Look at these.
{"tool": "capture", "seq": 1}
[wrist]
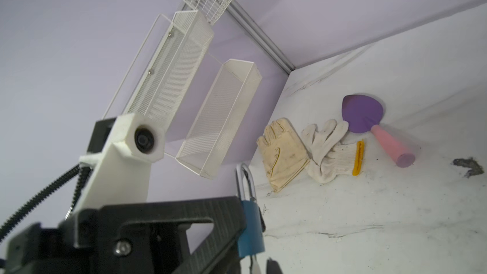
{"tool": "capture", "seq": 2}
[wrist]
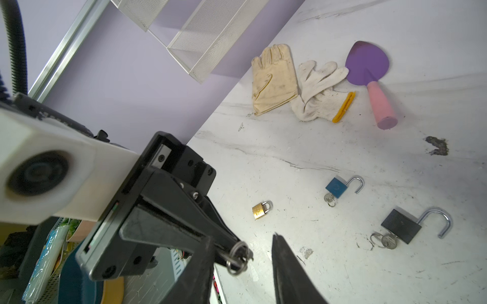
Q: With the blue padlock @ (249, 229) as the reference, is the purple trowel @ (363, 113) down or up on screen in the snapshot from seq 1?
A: Up
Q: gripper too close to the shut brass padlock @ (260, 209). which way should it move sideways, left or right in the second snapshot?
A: Left
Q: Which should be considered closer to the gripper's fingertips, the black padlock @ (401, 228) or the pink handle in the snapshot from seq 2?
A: The black padlock
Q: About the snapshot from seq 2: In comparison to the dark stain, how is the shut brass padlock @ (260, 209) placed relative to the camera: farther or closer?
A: Farther
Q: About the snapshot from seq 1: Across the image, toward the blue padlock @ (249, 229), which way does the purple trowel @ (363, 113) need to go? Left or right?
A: Left
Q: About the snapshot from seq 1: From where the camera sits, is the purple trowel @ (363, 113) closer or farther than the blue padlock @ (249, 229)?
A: Farther
